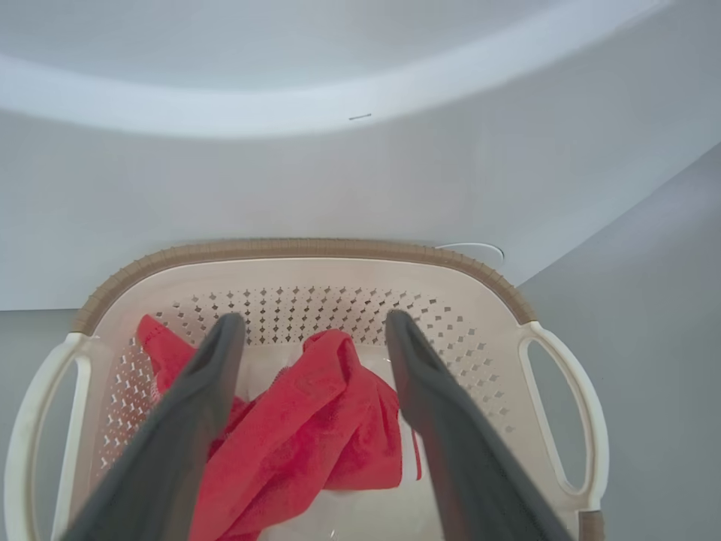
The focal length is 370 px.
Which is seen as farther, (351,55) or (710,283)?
(710,283)

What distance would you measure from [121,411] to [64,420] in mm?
33

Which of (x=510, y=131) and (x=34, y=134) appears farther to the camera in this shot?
(x=510, y=131)

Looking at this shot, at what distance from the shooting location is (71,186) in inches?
6.23

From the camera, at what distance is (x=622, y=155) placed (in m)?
0.22

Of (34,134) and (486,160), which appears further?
(486,160)

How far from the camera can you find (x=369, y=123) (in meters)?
0.16

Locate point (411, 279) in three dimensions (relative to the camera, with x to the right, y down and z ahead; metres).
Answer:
(0.036, 0.006, 0.268)

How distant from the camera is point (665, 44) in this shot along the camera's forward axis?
15.5 cm

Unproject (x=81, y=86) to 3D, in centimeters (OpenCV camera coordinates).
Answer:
(-11.3, -7.5, 13.1)

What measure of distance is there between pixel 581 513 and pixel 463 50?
0.23 metres

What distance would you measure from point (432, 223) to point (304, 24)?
152mm

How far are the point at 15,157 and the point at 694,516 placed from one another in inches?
24.30

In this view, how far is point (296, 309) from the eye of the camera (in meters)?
0.28

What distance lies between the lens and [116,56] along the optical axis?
0.413 feet

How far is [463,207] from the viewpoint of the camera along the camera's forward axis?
242 millimetres

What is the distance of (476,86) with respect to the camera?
0.514ft

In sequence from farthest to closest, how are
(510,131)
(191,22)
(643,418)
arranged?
(643,418) → (510,131) → (191,22)

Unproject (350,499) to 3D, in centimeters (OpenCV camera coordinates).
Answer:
(-0.8, 17.3, 27.7)

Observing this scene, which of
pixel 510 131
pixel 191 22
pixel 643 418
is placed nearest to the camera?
pixel 191 22

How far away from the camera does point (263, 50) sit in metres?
0.14

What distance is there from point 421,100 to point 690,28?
0.354ft

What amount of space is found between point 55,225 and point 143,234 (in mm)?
46
